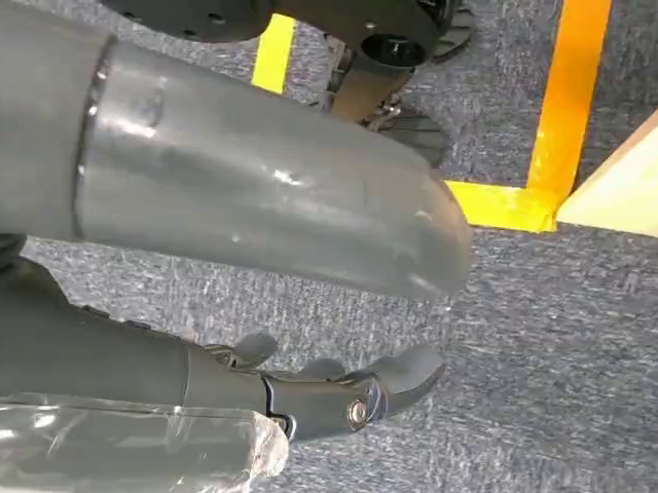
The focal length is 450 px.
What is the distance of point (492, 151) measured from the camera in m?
0.668

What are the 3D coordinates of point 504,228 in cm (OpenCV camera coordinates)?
(25.7, -2.6, 65.4)

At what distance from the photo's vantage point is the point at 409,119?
2.280 ft

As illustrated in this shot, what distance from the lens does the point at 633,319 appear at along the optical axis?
0.598 metres

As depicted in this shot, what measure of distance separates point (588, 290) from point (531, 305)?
77 mm

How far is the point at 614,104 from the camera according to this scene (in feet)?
2.062

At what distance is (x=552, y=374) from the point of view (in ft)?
2.036

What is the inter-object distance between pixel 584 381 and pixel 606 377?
2.8 centimetres

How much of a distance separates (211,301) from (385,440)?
1.219 feet

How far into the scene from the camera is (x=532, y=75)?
25.93 inches

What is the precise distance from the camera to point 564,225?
63.1cm

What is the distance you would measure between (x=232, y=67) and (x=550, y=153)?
0.553 meters

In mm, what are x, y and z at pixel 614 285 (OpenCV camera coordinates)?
(390, 53, 607)

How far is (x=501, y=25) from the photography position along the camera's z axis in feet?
2.214

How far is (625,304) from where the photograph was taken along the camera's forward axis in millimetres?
601

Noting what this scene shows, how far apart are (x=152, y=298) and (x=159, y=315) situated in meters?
0.036

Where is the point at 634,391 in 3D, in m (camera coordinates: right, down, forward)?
(0.409, 0.195, 0.592)

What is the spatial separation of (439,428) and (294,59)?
64.8 cm
